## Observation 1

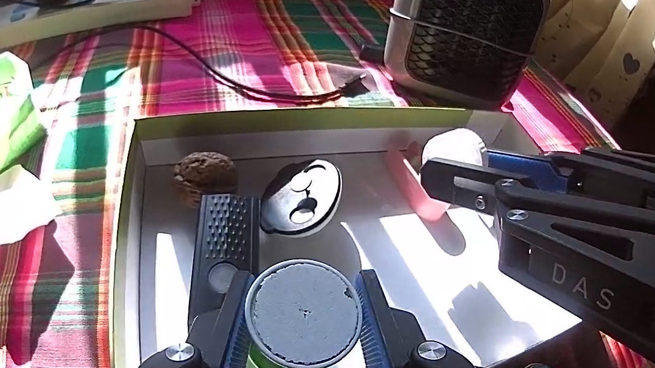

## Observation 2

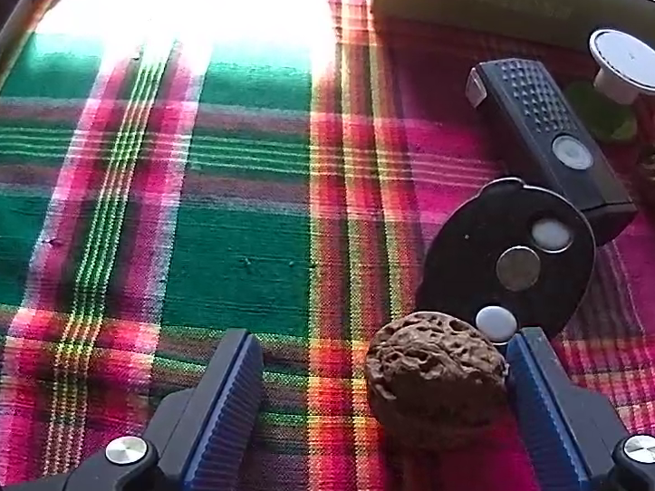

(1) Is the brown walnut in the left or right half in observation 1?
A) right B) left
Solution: B
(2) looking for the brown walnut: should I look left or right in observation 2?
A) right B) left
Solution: A
